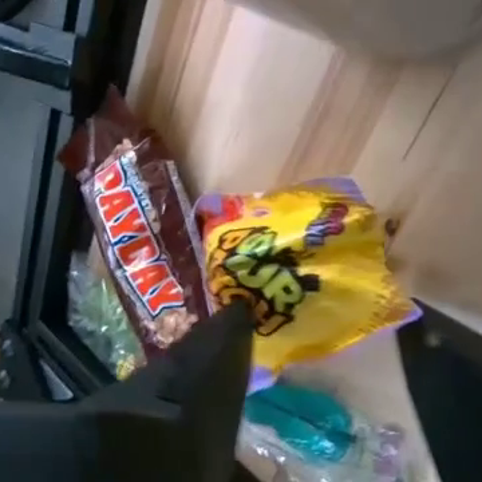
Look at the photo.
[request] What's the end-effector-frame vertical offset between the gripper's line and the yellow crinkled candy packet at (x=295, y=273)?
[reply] 0.014 m up
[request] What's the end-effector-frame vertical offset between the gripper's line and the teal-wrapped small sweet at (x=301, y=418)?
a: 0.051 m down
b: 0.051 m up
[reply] a
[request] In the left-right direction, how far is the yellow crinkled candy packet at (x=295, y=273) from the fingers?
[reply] 0.009 m left
